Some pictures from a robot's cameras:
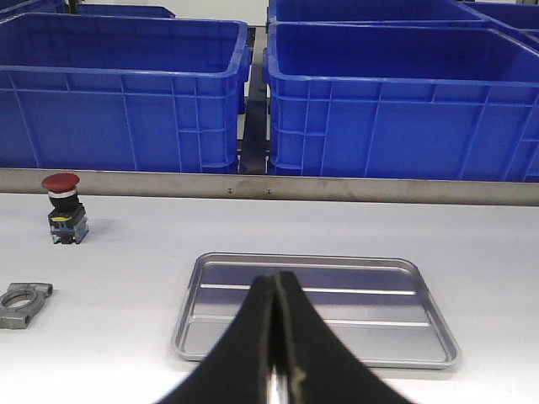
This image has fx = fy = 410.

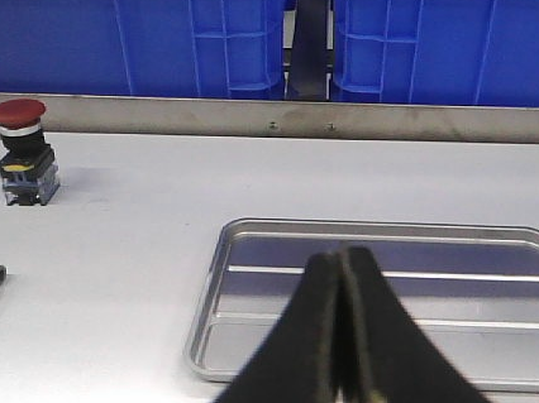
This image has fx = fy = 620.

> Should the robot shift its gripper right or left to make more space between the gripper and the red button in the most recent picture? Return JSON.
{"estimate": "right"}
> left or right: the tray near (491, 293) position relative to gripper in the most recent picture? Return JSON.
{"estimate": "right"}
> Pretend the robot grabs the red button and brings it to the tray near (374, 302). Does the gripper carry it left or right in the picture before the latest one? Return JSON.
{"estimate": "right"}
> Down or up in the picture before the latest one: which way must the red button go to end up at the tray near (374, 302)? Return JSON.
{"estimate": "down"}
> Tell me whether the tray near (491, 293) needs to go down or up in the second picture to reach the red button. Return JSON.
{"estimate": "up"}
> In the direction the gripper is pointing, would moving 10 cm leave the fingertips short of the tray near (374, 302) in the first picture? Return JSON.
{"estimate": true}
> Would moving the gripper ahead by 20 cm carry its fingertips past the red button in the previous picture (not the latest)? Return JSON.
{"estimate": false}
